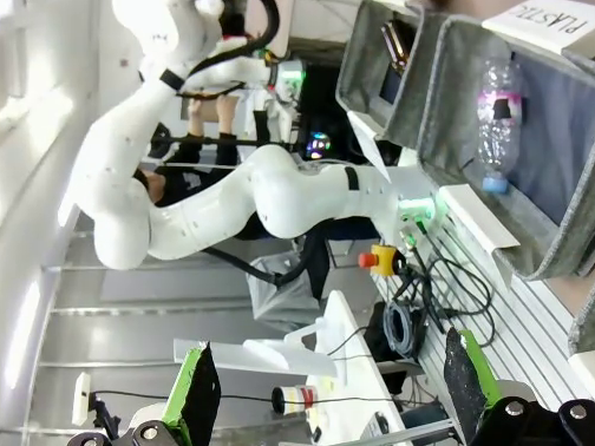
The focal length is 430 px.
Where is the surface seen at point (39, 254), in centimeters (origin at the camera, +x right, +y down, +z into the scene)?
(-228.3, 24.4, 331.0)

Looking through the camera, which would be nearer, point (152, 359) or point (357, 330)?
point (357, 330)

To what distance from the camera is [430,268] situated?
0.91 m

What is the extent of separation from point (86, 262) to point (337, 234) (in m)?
2.75

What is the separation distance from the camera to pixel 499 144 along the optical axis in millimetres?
490

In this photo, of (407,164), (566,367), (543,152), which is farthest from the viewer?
(407,164)

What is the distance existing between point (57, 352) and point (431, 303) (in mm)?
3230

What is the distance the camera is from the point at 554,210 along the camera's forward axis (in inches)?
16.98

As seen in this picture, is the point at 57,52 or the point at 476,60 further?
the point at 57,52

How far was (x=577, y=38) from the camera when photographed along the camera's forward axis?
0.978 ft

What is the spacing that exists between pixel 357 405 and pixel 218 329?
285.7cm

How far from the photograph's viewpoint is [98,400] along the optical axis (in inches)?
20.91

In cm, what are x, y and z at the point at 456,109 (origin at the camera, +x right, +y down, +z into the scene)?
(21.4, -15.8, 54.4)

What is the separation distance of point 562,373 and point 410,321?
43.4 cm

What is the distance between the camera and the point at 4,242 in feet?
8.89

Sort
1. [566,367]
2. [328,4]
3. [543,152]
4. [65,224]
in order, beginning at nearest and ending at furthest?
[543,152]
[566,367]
[328,4]
[65,224]

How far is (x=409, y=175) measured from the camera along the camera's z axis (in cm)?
93.6

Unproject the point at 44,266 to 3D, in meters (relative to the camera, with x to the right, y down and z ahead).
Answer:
(-2.281, 0.354, 3.379)

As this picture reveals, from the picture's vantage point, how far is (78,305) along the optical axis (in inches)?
136.72

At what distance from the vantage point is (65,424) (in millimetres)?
2552

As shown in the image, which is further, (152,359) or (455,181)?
(152,359)

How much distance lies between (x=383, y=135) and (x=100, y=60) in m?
5.08

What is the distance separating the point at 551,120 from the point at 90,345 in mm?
3606
